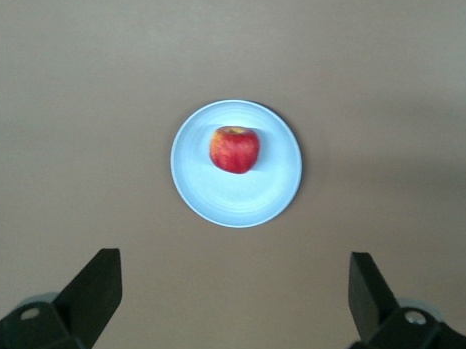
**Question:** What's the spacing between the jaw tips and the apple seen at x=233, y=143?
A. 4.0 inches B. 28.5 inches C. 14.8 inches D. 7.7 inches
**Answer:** C

